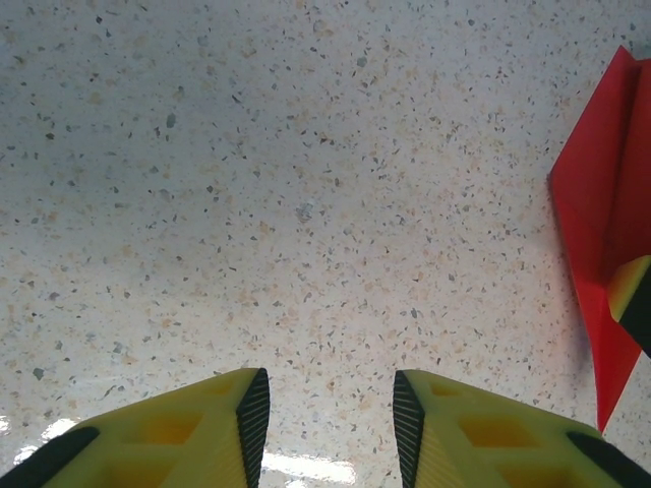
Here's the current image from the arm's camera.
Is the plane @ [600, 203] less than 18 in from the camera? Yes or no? Yes
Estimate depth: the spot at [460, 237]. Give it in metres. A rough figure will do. The spot at [460, 237] sits about 0.20 m away.
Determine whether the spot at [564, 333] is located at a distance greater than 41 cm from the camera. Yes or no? No
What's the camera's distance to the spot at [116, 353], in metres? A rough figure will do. The spot at [116, 353] sits about 0.15 m away.
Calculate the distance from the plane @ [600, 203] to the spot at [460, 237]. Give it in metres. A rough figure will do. That's roughly 0.10 m.
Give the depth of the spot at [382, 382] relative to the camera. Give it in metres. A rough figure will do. It's roughly 0.19 m from the lens.
